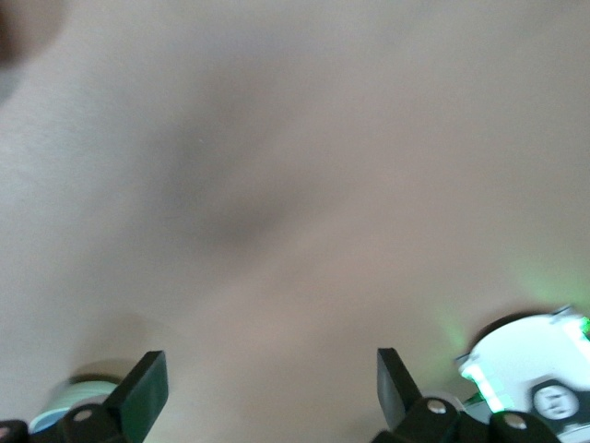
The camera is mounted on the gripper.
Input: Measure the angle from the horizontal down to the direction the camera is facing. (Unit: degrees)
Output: 53 deg
